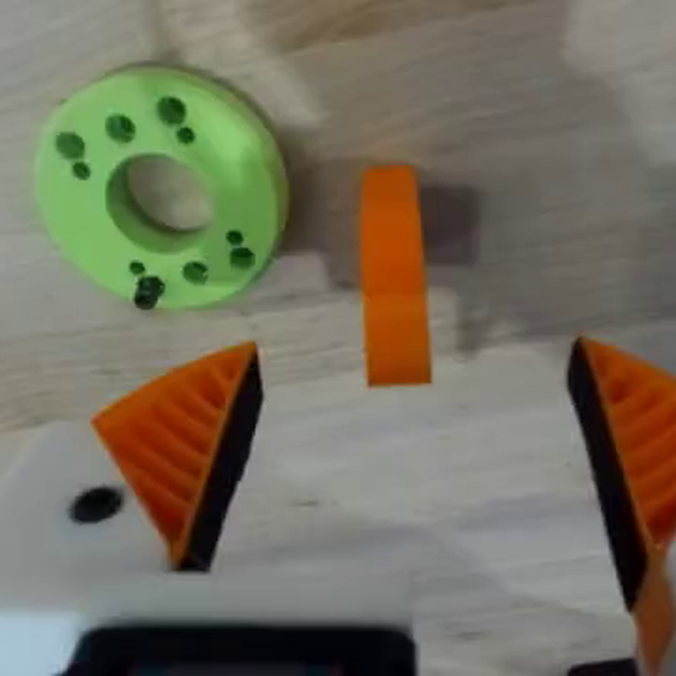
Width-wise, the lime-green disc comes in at 0.088 metres.
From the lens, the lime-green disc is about 0.232 metres away.
